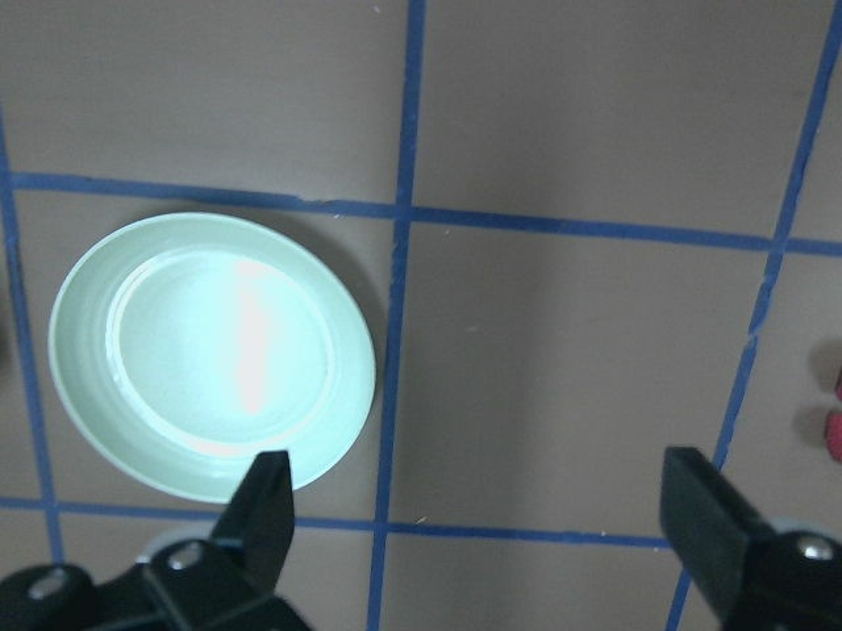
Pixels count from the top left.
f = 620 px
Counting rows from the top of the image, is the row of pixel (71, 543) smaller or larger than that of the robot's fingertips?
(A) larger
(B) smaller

(A)

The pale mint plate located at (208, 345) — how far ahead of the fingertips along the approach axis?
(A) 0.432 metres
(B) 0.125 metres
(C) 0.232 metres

(C)

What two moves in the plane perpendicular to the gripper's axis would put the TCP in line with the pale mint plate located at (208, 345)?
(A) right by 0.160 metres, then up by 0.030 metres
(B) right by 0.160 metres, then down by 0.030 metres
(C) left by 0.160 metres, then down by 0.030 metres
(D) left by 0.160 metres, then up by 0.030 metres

(C)

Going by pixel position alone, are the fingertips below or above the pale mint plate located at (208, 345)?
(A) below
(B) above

(A)

